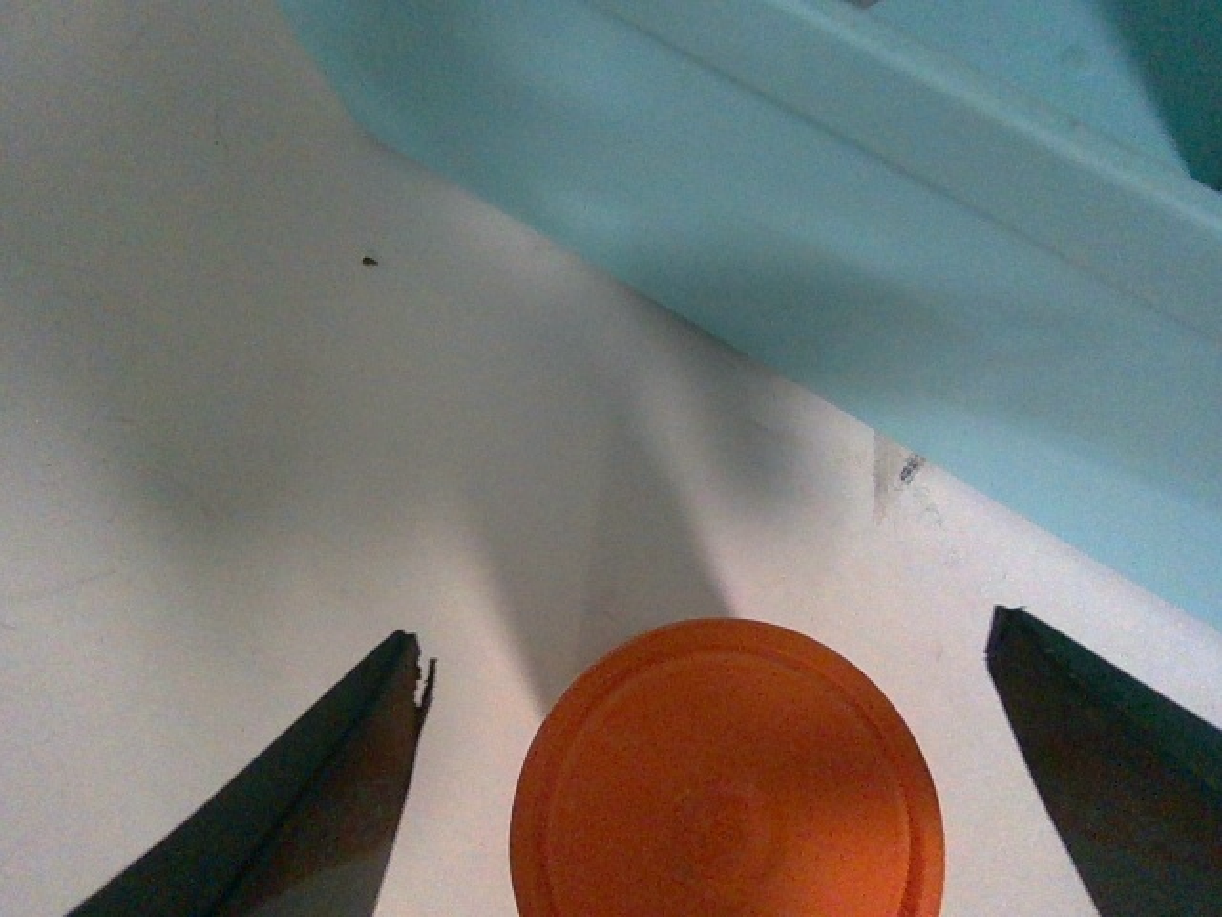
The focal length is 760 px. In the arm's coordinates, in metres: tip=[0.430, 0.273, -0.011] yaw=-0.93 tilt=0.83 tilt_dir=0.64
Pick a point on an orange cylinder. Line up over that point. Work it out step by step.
Orange cylinder: pixel (726, 774)
Spot straight below the gripper: (671, 638)
Error right in the picture ≈ 0.004 m
Error up in the picture ≈ -0.016 m
Picture right, in the arm's axes = (cos(yaw), sin(yaw)) = (cos(-0.93), sin(-0.93)) = (0.598, -0.802)
Picture up, in the arm's axes = (-sin(yaw), cos(yaw)) = (0.802, 0.598)
Move = error right · picture right + error up · picture up = 0.004 · (0.598, -0.802) + (-0.016) · (0.802, 0.598) = (-0.010, -0.013) m
Target = tip + move = (0.430, 0.273) + (-0.010, -0.013) = (0.420, 0.260) m
Length of the move = √((-0.010)² + (-0.013)²) = 0.016 m
Lined up before the move (within 0.02 m)? 0.016 < 0.02, so yes
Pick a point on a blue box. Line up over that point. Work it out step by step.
Blue box: pixel (858, 251)
Spot straight below the gripper: (671, 638)
Error right in the picture ≈ 0.028 m
Error up in the picture ≈ 0.055 m
Picture right, in the arm's axes = (cos(yaw), sin(yaw)) = (cos(-0.93), sin(-0.93)) = (0.598, -0.802)
Picture up, in the arm's axes = (-sin(yaw), cos(yaw)) = (0.802, 0.598)
Move = error right · picture right + error up · picture up = 0.028 · (0.598, -0.802) + 0.055 · (0.802, 0.598) = (0.061, 0.010) m
Target = tip + move = (0.430, 0.273) + (0.061, 0.010) = (0.491, 0.283) m
Length of the move = √(0.061² + 0.010²) = 0.062 m
Lined up before the move (within 0.02 m)? 0.062 ≥ 0.02, so no
